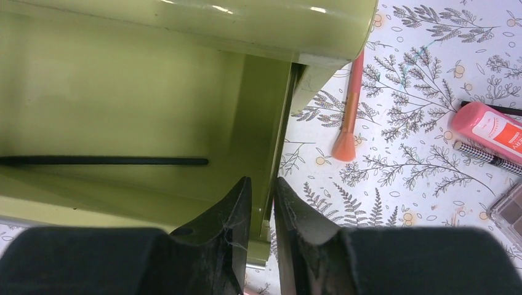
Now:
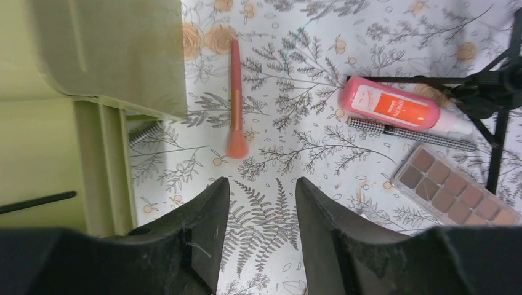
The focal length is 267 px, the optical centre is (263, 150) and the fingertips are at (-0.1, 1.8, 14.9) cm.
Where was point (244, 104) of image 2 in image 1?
[357, 109]
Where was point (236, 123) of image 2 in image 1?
[348, 126]
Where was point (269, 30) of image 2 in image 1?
[394, 42]
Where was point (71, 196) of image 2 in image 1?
[203, 163]
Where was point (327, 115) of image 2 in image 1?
[435, 135]
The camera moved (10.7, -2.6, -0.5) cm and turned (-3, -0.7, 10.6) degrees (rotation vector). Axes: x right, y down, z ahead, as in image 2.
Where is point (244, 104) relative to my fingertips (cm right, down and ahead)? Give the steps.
Match in image 1: (357, 109)
Lens distortion: small
Corrected for the turn = (357, 109) rotated by (3, 0.7, -10.6) degrees = (351, 77)
Disparity in x = 351 - 244 = 107 px
Pixels from centre = 351 - 263 = 88 px
Depth = (focal length * move right - pixels from centre * move ahead) / disparity = (267 * 10.7 - 88 * (-0.5)) / 107 = (2856.9 - (-44)) / 107 = 2900.9 / 107 = 27.1 cm
Right of the camera = (x - centre x) * depth / focal length = (244 - 263) * 27.1 / 267 = -1.9 cm
Down from the camera = (y - centre y) * depth / focal length = (104 - 150) * 27.1 / 267 = -4.7 cm
Offset = (right, down, depth) - fingertips = (-1.9, -4.7, 27.1) - (-0.1, 1.8, 14.9) = (-1.8, -6.5, 12.2) cm
Between the fingers? no
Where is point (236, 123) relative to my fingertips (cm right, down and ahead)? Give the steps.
Match in image 1: (348, 126)
Lens distortion: small
Corrected for the turn = (348, 126) rotated by (3, 0.7, -10.6) degrees = (345, 96)
Disparity in x = 345 - 236 = 109 px
Pixels from centre = 345 - 263 = 82 px
Depth = (focal length * move right - pixels from centre * move ahead) / disparity = (267 * 10.7 - 82 * (-0.5)) / 109 = (2856.9 - (-41)) / 109 = 2897.9 / 109 = 26.6 cm
Right of the camera = (x - centre x) * depth / focal length = (236 - 263) * 26.6 / 267 = -2.7 cm
Down from the camera = (y - centre y) * depth / focal length = (123 - 150) * 26.6 / 267 = -2.7 cm
Offset = (right, down, depth) - fingertips = (-2.7, -2.7, 26.6) - (-0.1, 1.8, 14.9) = (-2.6, -4.5, 11.7) cm
Between the fingers? no
